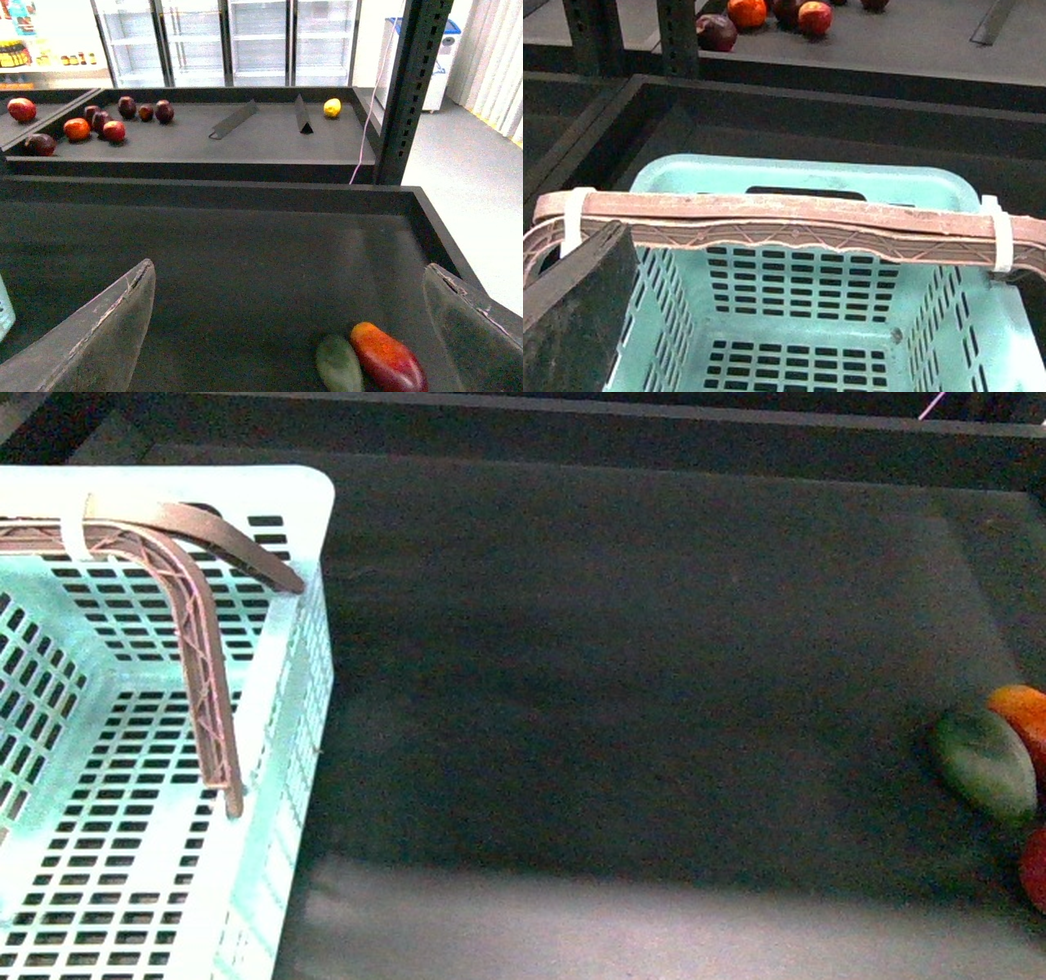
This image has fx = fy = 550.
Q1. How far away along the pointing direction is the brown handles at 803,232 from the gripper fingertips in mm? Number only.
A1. 126

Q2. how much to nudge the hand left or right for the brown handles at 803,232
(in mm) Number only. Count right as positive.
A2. -8

